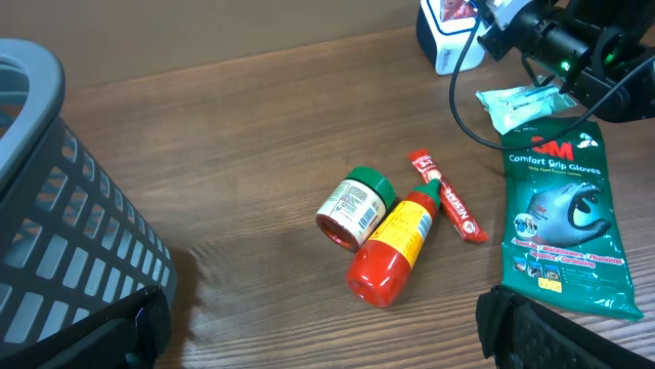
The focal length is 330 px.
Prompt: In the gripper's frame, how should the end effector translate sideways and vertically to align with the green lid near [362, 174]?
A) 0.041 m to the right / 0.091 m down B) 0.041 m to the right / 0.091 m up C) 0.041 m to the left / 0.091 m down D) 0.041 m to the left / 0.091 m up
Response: A) 0.041 m to the right / 0.091 m down

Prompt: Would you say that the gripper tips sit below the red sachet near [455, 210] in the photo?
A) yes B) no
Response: A) yes

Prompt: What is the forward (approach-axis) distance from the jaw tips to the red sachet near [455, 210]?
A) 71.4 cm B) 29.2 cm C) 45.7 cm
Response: B) 29.2 cm

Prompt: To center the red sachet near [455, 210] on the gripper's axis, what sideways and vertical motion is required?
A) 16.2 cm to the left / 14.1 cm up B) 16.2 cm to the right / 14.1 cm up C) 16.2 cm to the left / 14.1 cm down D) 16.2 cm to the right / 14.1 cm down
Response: D) 16.2 cm to the right / 14.1 cm down

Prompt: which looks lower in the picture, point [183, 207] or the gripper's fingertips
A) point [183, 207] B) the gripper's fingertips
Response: B) the gripper's fingertips

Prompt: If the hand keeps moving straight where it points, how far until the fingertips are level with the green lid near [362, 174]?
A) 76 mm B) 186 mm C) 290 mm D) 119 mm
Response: C) 290 mm

